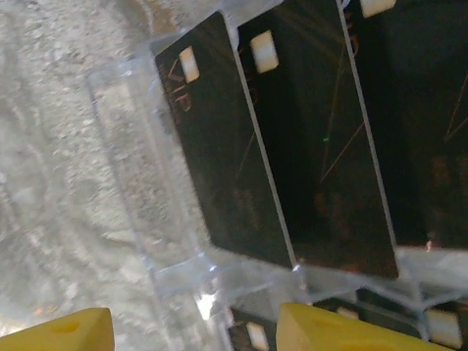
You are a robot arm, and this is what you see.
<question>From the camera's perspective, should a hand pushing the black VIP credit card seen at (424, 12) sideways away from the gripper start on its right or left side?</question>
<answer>Left</answer>
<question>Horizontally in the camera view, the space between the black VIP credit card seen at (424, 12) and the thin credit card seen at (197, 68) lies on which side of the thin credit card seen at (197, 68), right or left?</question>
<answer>Right</answer>
